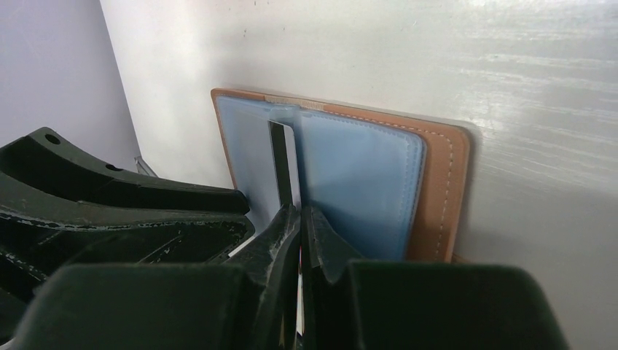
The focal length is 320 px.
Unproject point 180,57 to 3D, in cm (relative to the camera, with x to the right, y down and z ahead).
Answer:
(-10.3, -9.4, 25.5)

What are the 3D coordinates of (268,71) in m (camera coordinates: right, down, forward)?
(-0.019, -0.051, 0.155)

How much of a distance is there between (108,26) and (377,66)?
53.4 cm

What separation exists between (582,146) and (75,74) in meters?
0.648

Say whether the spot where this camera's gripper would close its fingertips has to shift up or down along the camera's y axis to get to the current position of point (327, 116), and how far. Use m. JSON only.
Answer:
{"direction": "up", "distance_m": 0.040}

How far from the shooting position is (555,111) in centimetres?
6.8

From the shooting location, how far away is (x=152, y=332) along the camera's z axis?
0.029m

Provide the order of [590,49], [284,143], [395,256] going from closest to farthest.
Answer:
[590,49], [395,256], [284,143]

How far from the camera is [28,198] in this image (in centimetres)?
13.0

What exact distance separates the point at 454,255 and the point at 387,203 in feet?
0.087

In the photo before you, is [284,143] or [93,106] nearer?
[284,143]

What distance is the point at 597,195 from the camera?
6.7 centimetres

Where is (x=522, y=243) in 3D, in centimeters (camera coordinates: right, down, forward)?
(5.7, 1.8, 8.2)

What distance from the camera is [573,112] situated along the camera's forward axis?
66mm

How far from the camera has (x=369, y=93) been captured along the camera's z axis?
109 millimetres

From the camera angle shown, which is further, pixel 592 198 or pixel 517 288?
pixel 592 198

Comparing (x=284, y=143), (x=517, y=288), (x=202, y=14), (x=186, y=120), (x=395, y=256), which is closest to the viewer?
(x=517, y=288)

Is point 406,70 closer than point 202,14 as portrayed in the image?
Yes

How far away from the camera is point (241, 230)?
173 millimetres

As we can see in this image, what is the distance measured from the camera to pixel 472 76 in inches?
3.15

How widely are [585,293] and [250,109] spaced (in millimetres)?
140

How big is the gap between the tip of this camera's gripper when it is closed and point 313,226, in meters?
0.037

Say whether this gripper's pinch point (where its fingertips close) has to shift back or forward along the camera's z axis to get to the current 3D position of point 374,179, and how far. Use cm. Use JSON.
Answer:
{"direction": "back", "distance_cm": 3.9}

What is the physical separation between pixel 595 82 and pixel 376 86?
2.22 inches

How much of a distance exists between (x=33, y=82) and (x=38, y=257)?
19.84 inches

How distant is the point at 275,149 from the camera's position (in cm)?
15.0

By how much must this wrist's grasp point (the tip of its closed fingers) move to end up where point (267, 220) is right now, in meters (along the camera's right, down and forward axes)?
(-0.020, 0.009, 0.033)
